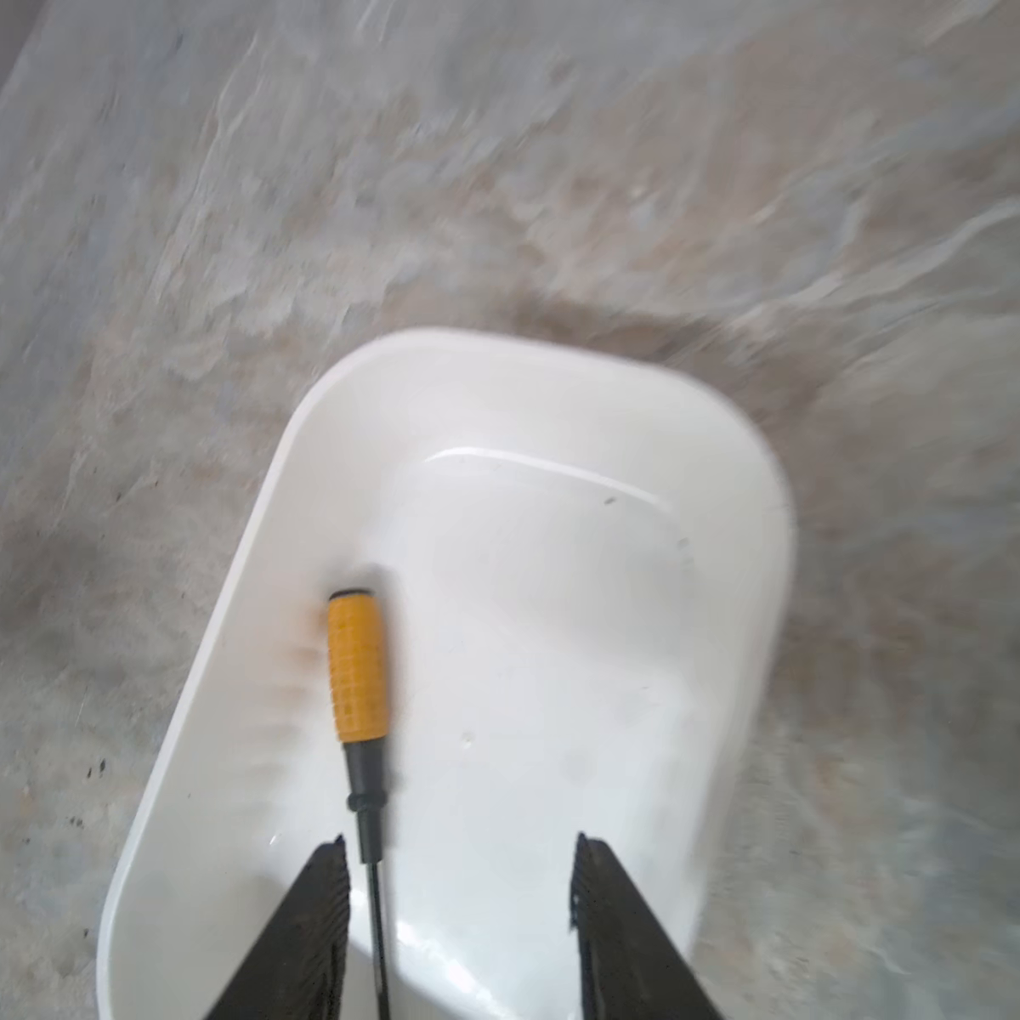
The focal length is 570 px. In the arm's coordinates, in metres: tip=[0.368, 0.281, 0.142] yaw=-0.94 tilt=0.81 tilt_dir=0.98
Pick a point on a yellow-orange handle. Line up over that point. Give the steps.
Yellow-orange handle: at (355, 671)
Going straight down, the gripper lands at: (582, 771)
Offset right in the image ≈ -0.084 m
Offset up in the image ≈ 0.034 m
Image right, in the arm's axes = (cos(yaw), sin(yaw)) = (cos(-0.94), sin(-0.94)) = (0.590, -0.808)
Image up, in the arm's axes = (-sin(yaw), cos(yaw)) = (0.808, 0.590)
Move = offset right × image right + offset up × image up = -0.084 × (0.590, -0.808) + 0.034 × (0.808, 0.590) = (-0.022, 0.088) m
Goal = tip + move = (0.368, 0.281) + (-0.022, 0.088) = (0.346, 0.369) m
Distance to move = √((-0.022)² + 0.088²) = 0.091 m
Already lined up (within 0.02 m)? 0.091 ≥ 0.02, so no
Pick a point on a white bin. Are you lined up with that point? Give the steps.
White bin: at (557, 564)
Going straight down, the gripper lands at: (582, 771)
Offset right in the image ≈ -0.005 m
Offset up in the image ≈ 0.073 m
Image right, in the arm's axes = (cos(yaw), sin(yaw)) = (cos(-0.94), sin(-0.94)) = (0.590, -0.808)
Image up, in the arm's axes = (-sin(yaw), cos(yaw)) = (0.808, 0.590)
Move = offset right × image right + offset up × image up = -0.005 × (0.590, -0.808) + 0.073 × (0.808, 0.590) = (0.056, 0.047) m
Goal = tip + move = (0.368, 0.281) + (0.056, 0.047) = (0.424, 0.328) m
Distance to move = √(0.056² + 0.047²) = 0.073 m
Lined up (within 0.02 m)? 0.073 ≥ 0.02, so no
